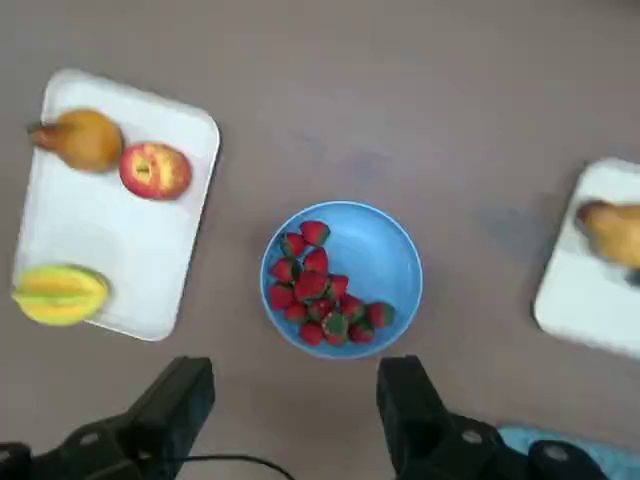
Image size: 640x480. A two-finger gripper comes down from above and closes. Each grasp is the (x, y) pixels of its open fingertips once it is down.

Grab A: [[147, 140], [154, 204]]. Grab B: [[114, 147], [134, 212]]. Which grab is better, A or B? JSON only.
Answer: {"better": "A", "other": "slips"}

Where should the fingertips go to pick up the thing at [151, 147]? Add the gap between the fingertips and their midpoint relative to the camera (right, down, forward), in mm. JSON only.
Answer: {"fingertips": [[157, 134], [158, 207]], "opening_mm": 86, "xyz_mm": [-197, -86, 460]}

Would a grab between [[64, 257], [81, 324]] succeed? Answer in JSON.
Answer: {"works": true}

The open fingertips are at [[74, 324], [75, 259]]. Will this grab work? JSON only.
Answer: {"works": true}

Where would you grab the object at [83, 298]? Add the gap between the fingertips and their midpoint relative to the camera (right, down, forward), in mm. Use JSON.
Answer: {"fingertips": [[57, 257], [79, 324]], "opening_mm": 89, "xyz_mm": [-323, 60, 487]}

